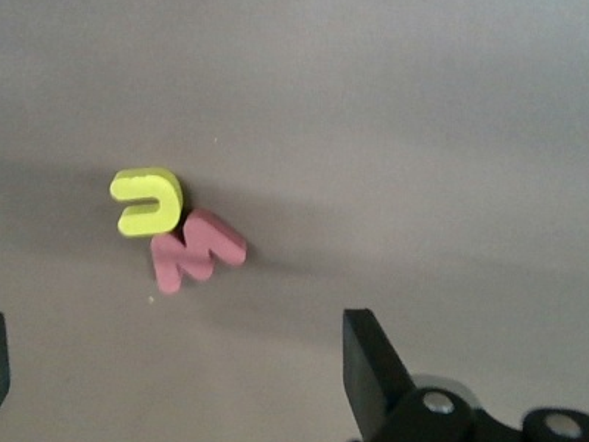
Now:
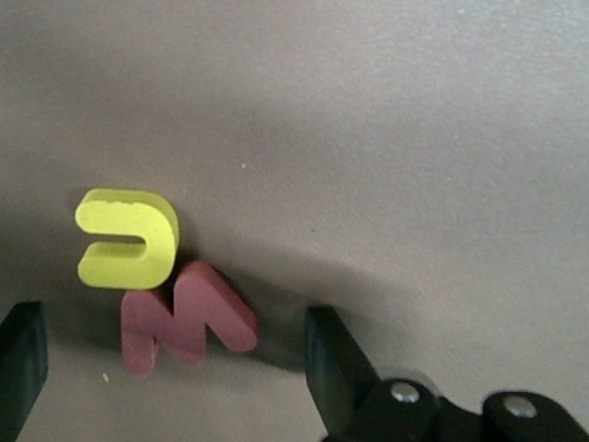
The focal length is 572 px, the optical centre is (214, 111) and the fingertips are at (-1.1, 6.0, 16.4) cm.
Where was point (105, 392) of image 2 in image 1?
[151, 304]
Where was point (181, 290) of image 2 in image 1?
[189, 229]
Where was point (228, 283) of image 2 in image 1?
[221, 220]
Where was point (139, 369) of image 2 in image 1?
[170, 286]
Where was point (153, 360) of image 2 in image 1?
[178, 279]
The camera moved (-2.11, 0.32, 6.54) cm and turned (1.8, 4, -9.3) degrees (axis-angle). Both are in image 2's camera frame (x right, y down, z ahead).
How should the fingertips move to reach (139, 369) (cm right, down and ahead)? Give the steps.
In image 1: (170, 286)
Lens distortion: small
Without the rotation = (170, 286) rotated by (-1.8, -4, 9.3) degrees = (99, 295)
Parallax in y = 295 − 369 = -74 px
Pixels from centre = 295 − 111 = 184 px
Depth = (focal length × move down − pixels from centre × move ahead) ÷ parallax = (572 × 0.32 − 184 × 6.54) ÷ (-74) = (183.04 − 1203.36) ÷ (-74) = -1020.32 ÷ (-74) = 13.8 cm
Right of the camera = (x − centre x) × depth ÷ focal length = (139 − 214) × 13.8 ÷ 572 = -1.8 cm
Down from the camera = (y − centre y) × depth ÷ focal length = (369 − 111) × 13.8 ÷ 572 = 6.2 cm
Offset = (right, down, depth) − fingertips = (-1.8, 6.2, 13.8) − (-1.1, 6.0, 16.4) = (-0.7, 0.2, -2.6) cm
Between the fingers? maybe
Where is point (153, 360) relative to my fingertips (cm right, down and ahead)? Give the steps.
In image 1: (178, 279)
Lens distortion: small
Without the rotation = (178, 279) rotated by (-1.8, -4, 9.3) degrees = (109, 289)
Parallax in y = 289 − 360 = -71 px
Pixels from centre = 289 − 111 = 178 px
Depth = (focal length × move down − pixels from centre × move ahead) ÷ parallax = (572 × 0.32 − 178 × 6.54) ÷ (-71) = (183.04 − 1164.12) ÷ (-71) = -981.08 ÷ (-71) = 13.8 cm
Right of the camera = (x − centre x) × depth ÷ focal length = (153 − 214) × 13.8 ÷ 572 = -1.5 cm
Down from the camera = (y − centre y) × depth ÷ focal length = (360 − 111) × 13.8 ÷ 572 = 6.0 cm
Offset = (right, down, depth) − fingertips = (-1.5, 6.0, 13.8) − (-1.1, 6.0, 16.4) = (-0.4, 0.0, -2.6) cm
Between the fingers? maybe
